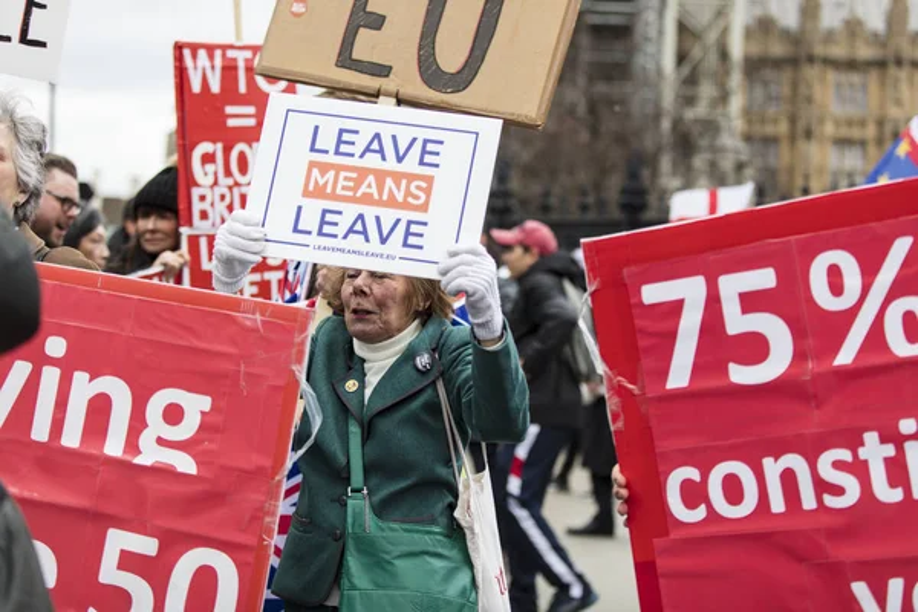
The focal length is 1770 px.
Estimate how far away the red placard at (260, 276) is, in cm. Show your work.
Endpoints: (183, 247), (287, 265)
Real size ≈ 39.2 cm
Size in pixels = √((287 - 183)² + (265 - 247)²) = 106 px
Depth = focal length × real size / size in pixels = 1770 × 39.2 / 106 = 654.6 cm
